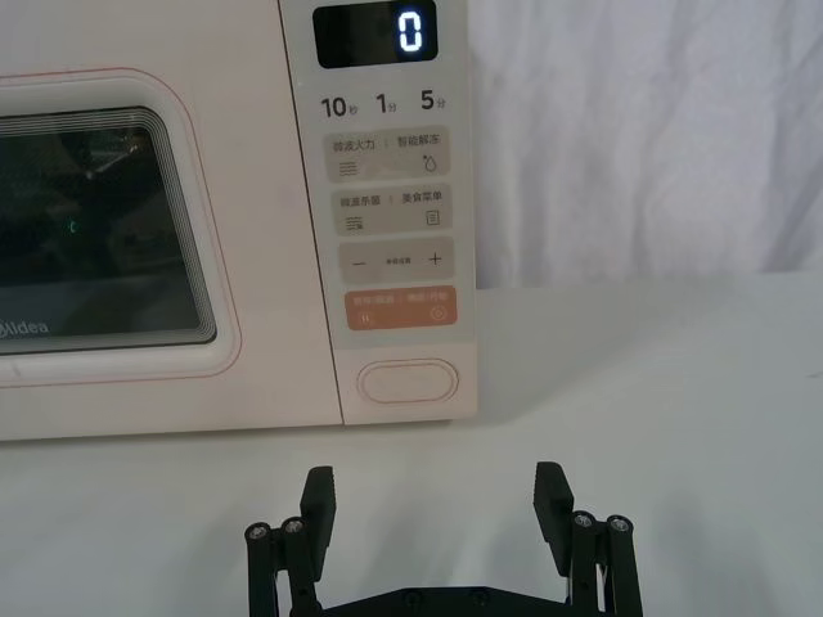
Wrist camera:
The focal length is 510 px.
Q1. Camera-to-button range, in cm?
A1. 29.2 centimeters.

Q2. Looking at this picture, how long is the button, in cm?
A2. 5.7 centimeters.

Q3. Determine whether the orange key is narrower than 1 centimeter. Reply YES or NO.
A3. NO.

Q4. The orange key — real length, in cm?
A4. 5.9 centimeters.

